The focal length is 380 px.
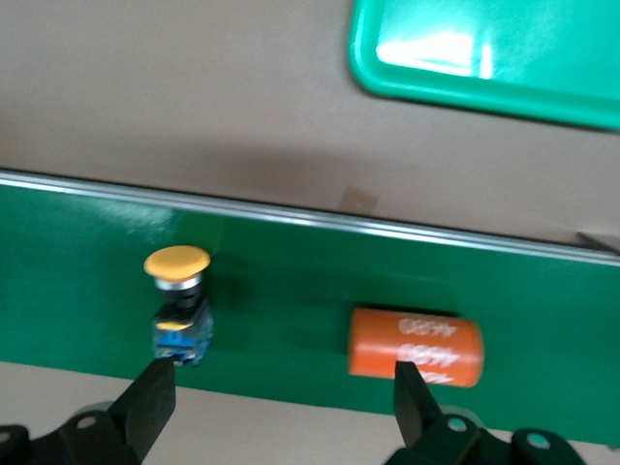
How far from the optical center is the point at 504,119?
28.5 centimetres

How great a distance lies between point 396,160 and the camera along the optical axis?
30.0cm

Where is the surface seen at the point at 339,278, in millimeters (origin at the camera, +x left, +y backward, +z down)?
(-19, -258, 31)

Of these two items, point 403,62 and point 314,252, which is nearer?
point 314,252

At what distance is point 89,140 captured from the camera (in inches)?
12.13

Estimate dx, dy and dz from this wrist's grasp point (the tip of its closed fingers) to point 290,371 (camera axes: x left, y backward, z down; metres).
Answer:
(0.006, -0.121, 0.045)

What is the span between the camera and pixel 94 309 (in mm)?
277

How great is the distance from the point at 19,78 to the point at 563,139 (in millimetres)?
430

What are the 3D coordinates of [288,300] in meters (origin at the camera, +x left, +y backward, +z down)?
(0.017, -0.265, 0.047)

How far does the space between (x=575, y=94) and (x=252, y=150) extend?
0.249 metres

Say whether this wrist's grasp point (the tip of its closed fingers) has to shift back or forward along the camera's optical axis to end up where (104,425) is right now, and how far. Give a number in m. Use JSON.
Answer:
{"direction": "back", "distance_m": 0.062}

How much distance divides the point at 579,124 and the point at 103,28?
369 millimetres

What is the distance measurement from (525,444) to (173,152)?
0.975 ft

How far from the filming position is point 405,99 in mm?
284

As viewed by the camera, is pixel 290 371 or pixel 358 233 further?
pixel 290 371

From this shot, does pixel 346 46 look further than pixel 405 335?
Yes

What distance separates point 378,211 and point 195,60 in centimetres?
18.6

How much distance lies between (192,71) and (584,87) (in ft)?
0.965

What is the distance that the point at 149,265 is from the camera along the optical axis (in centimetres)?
23.7

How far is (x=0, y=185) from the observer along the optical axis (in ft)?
0.817

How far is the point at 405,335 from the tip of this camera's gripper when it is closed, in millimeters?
104

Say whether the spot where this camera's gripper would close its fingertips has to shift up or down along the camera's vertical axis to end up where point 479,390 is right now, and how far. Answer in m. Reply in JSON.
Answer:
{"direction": "down", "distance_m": 0.059}

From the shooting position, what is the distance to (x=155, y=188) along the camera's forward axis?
0.319 metres

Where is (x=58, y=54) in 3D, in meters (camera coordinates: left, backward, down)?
(0.197, -0.288, -0.139)

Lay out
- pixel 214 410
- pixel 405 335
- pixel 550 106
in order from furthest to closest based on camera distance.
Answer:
pixel 214 410 → pixel 550 106 → pixel 405 335

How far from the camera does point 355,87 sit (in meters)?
0.284

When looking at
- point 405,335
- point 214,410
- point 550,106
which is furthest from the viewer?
point 214,410
